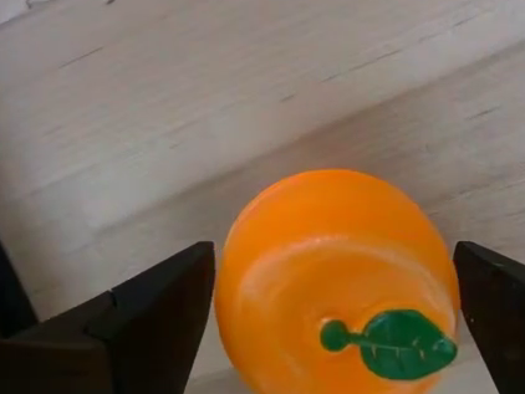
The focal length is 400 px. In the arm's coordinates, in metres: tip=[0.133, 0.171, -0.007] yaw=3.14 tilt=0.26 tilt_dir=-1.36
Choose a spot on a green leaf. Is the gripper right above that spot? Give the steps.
Green leaf: pixel (398, 346)
Going straight down, the gripper lands at: (329, 259)
Gap right in the image: about 0.011 m
Gap up in the image: about -0.006 m
Image right, in the arm's axes = (cos(yaw), sin(yaw)) = (cos(3.14), sin(3.14)) = (-1.000, 0.002)
Image up, in the arm's axes = (-sin(yaw), cos(yaw)) = (-0.002, -1.000)
Move = gap right * image right + gap up * image up = 0.011 * (-1.000, 0.002) + (-0.006) * (-0.002, -1.000) = (-0.011, 0.006) m
Target = tip + move = (0.133, 0.171) + (-0.011, 0.006) = (0.122, 0.177) m
Length of the move = sqrt((-0.011)^2 + 0.006^2) = 0.013 m
Lined up (within 0.02 m)? 0.013 < 0.02, so yes
